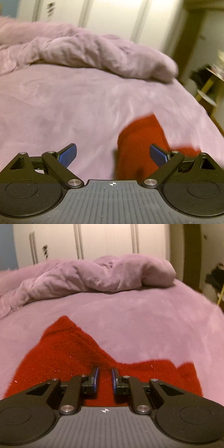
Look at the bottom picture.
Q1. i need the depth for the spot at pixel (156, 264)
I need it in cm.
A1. 51.9 centimeters

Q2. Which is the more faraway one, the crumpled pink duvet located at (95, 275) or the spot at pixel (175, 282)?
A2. the spot at pixel (175, 282)

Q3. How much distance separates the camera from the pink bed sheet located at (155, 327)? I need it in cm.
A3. 31.4 centimeters

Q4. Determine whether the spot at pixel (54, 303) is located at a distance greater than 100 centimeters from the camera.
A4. no

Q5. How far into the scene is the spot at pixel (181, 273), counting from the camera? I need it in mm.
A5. 2937 millimeters

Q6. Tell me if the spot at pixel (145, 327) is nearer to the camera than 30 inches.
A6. yes

